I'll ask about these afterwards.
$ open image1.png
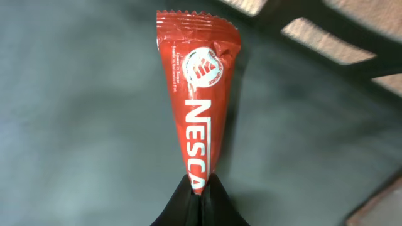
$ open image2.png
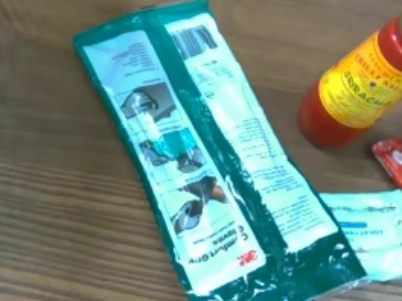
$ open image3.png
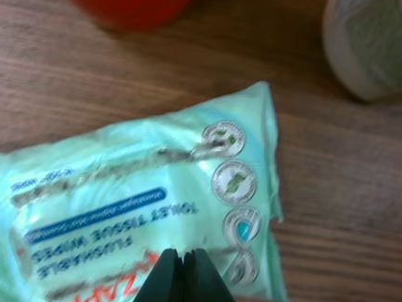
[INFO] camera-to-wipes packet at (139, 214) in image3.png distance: 11 cm.
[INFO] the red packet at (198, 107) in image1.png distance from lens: 7 cm.
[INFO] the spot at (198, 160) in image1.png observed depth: 7 cm.
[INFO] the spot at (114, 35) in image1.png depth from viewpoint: 9 cm.
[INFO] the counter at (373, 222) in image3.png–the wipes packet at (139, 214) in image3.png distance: 11 cm.
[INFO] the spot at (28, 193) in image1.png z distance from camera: 10 cm.
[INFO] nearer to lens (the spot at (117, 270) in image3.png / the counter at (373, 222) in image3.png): The spot at (117, 270) in image3.png.
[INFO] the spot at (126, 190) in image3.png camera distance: 11 cm.
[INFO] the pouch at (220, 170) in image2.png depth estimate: 41 cm.
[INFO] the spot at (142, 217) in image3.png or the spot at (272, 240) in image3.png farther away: The spot at (272, 240) in image3.png.
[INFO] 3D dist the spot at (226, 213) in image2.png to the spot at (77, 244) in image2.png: 12 cm.
